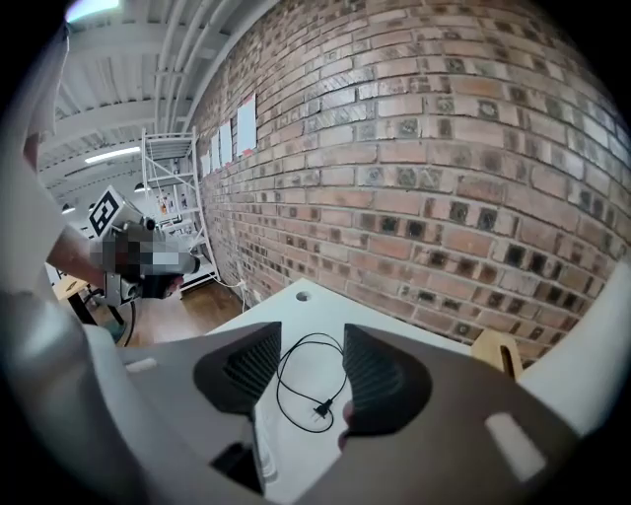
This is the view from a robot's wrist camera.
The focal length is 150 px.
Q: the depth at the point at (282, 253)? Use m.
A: Approx. 0.71 m
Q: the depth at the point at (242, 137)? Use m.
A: Approx. 0.65 m
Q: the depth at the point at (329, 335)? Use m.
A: Approx. 0.38 m
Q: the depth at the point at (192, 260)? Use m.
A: Approx. 0.17 m
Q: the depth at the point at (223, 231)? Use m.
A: Approx. 1.22 m
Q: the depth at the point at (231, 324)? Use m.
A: Approx. 0.41 m
